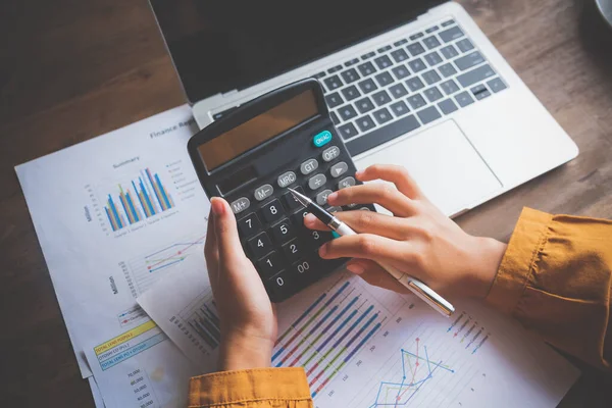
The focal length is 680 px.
Input: I'd like to know which is nearer the camera: the orange sleeve cuff at 519,259 or the spot at pixel 64,0.
Output: The orange sleeve cuff at 519,259
Input: I'd like to know which is nearer the camera: the mustard shirt sleeve at 559,282 or the laptop keyboard.
Output: The mustard shirt sleeve
Input: I'd like to know which is nearer the camera: the spot at pixel 603,2 or the calculator at 267,174.
Output: The calculator at 267,174
Input: What's the depth of the paper document at 116,221 in this frame?
Output: 24.8 inches
Input: The mustard shirt sleeve at 559,282 to the paper document at 116,221, how far?
Output: 15.5 inches
Input: Is the gap between the camera and the spot at pixel 151,132 smaller than 40 inches? Reply YES or NO.
Output: YES
Input: What's the camera depth reading for the spot at pixel 314,323?
Output: 22.8 inches
